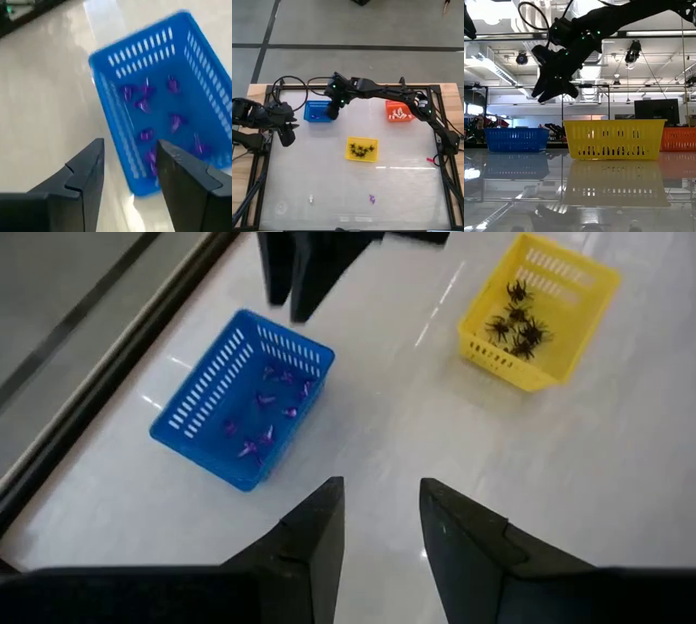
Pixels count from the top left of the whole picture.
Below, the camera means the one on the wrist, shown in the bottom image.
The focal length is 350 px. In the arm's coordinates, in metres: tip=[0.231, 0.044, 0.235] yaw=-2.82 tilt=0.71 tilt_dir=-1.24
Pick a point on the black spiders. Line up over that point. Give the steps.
Black spiders: pixel (531, 331)
Spot straight below the gripper: (365, 541)
Offset right in the picture ≈ 0.190 m
Offset up in the picture ≈ 0.223 m
Picture right, in the arm's axes = (cos(yaw), sin(yaw)) = (cos(-2.82), sin(-2.82)) = (-0.949, -0.316)
Picture up, in the arm's axes = (-sin(yaw), cos(yaw)) = (0.316, -0.949)
Move = offset right · picture right + offset up · picture up = 0.190 · (-0.949, -0.316) + 0.223 · (0.316, -0.949) = (-0.110, -0.272) m
Goal = tip + move = (0.231, 0.044) + (-0.110, -0.272) = (0.121, -0.228) m
Length of the move = √((-0.110)² + (-0.272)²) = 0.293 m
Lined up already (within 0.02 m)? 0.293 ≥ 0.02, so no
